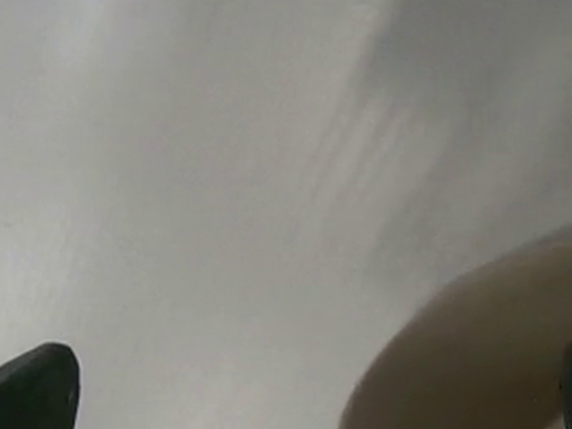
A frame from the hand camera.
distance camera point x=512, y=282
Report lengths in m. It's roughly 0.222 metres from the lens.
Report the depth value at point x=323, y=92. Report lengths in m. I'd estimate 0.224 metres.
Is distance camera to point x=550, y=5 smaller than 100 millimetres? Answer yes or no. no
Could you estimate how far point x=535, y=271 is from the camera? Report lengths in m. 0.219 metres or so.
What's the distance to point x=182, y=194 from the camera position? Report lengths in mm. About 255 millimetres.
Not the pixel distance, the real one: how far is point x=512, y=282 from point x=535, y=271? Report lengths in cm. That's roughly 0.7 centimetres.
